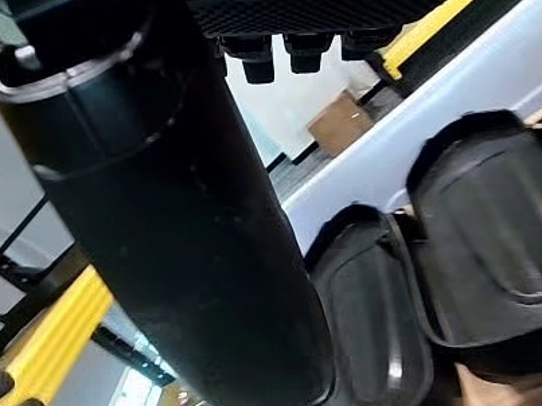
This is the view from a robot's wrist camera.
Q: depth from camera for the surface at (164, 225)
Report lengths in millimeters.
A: About 64 millimeters
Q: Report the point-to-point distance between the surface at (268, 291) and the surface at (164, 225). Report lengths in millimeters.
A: About 24 millimeters
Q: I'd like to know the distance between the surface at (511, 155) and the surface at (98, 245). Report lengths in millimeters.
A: About 352 millimeters
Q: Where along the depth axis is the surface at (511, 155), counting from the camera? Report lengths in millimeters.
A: About 333 millimeters
